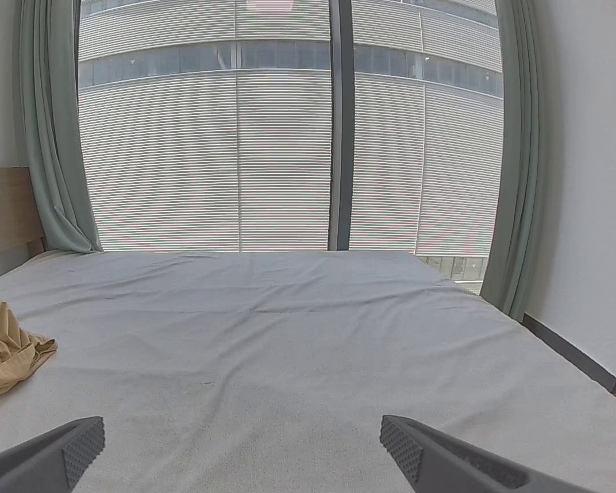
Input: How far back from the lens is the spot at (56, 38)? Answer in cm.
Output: 95.6 centimetres
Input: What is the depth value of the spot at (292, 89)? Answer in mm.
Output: 1459 millimetres
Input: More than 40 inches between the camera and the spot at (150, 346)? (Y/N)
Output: N
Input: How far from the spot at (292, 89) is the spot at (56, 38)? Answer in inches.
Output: 48.7 inches
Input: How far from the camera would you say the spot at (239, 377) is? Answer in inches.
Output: 20.1 inches
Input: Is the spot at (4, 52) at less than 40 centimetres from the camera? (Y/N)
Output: N
